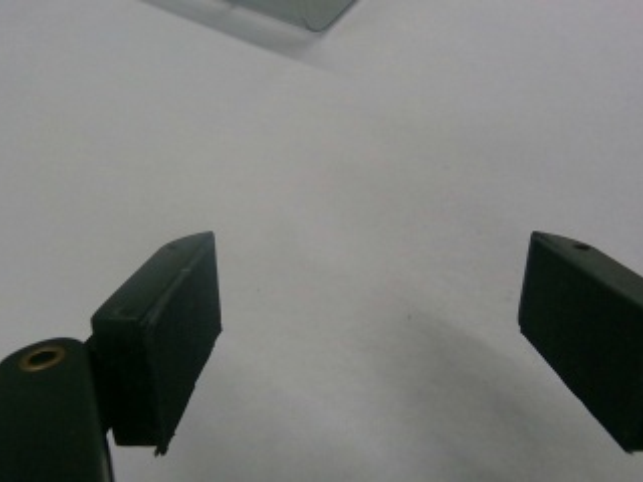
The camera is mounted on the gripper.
If you measured from the camera, would pixel [161, 404] or pixel [358, 27] be closer? Use a full sentence.
Weighing pixel [161, 404] against pixel [358, 27] for camera distance, the nearer is pixel [161, 404].

More than 40 mm between the camera and pixel [629, 340]? Write 1 for yes and 0 for no.
1

Does the camera see pixel [67, 123] from a shorter distance than pixel [169, 312]? Write 1 for yes and 0 for no.
0

